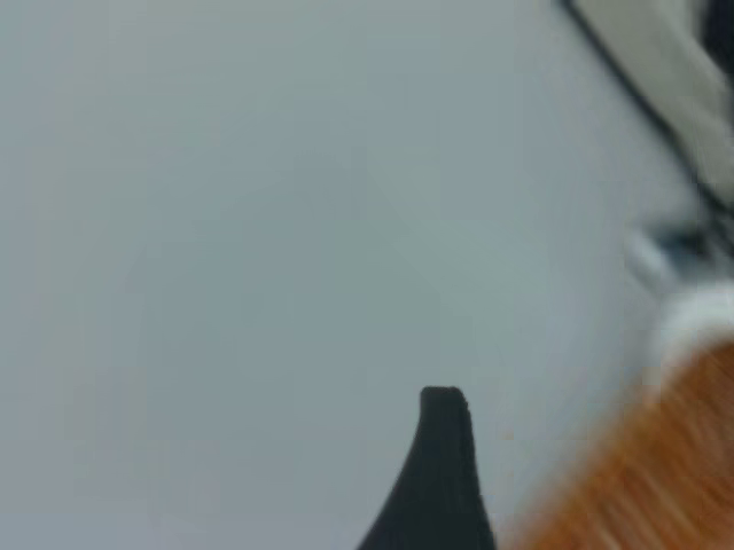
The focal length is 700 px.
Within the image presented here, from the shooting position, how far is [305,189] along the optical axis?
59.8 centimetres

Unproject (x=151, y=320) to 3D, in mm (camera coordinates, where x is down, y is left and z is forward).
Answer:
(28, 165, 522)

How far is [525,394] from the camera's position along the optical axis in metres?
0.738

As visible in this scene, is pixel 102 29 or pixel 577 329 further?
pixel 577 329

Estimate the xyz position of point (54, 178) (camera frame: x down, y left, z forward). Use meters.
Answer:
(-0.074, 0.226, 0.500)

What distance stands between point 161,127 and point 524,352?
1.393 ft

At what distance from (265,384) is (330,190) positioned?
0.176 metres

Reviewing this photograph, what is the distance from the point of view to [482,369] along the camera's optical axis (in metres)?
0.704

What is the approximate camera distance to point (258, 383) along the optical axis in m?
0.560

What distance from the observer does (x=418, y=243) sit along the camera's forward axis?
66.4cm

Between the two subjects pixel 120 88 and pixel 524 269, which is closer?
pixel 120 88

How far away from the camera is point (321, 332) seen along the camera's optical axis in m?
0.595

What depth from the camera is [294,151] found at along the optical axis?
0.596 metres

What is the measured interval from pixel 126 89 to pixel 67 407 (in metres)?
0.236

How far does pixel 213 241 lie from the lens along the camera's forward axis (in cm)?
55.0

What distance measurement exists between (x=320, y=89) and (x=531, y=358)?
0.353 metres

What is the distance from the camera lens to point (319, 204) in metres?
0.604

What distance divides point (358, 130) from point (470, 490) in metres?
0.565

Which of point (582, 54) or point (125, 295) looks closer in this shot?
point (125, 295)

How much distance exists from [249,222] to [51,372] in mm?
183

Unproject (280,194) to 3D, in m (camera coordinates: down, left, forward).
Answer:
(-0.074, 0.078, 0.585)
